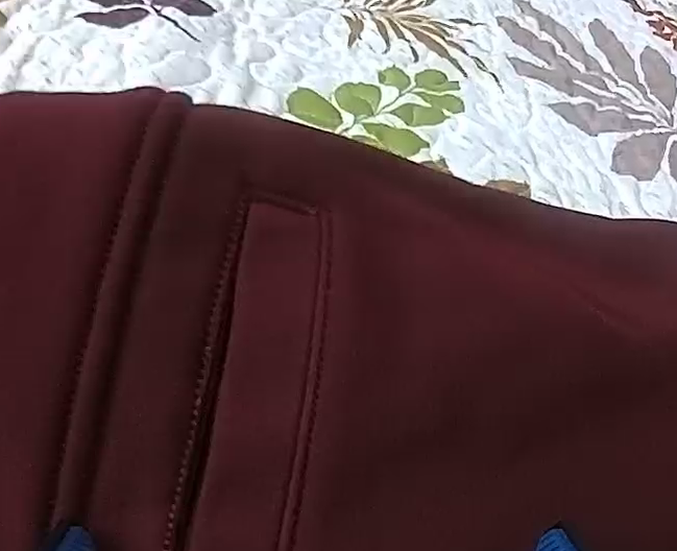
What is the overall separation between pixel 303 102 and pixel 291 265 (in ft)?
0.421

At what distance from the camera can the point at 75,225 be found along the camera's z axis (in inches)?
4.31

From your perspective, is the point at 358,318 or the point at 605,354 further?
the point at 605,354

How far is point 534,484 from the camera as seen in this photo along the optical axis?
0.128 metres

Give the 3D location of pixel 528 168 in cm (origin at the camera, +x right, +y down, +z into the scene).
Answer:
(7.5, -4.4, 24.6)

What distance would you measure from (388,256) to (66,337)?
0.070 meters

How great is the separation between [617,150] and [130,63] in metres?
0.214

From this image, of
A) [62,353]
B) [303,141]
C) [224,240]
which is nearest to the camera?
[62,353]

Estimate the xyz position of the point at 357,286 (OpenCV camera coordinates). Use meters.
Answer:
(0.004, 0.002, 0.132)

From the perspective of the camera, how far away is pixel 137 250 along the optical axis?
113mm

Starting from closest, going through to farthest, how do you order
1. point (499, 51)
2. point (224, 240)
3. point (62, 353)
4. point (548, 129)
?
point (62, 353) < point (224, 240) < point (548, 129) < point (499, 51)

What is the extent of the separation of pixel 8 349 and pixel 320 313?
5.9 cm

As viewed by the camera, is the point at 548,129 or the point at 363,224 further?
the point at 548,129

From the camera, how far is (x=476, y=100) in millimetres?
273

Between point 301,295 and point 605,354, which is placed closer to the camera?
point 301,295

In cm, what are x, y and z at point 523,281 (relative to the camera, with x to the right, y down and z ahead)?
(4.5, 0.1, 15.2)

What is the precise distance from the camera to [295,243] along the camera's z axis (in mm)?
130

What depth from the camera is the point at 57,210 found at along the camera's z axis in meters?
0.109

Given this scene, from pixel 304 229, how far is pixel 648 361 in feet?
0.318

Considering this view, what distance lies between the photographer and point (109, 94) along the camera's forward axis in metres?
0.128

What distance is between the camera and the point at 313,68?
258 mm

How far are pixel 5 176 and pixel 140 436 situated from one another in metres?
0.055

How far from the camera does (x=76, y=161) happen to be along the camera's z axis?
0.115 meters
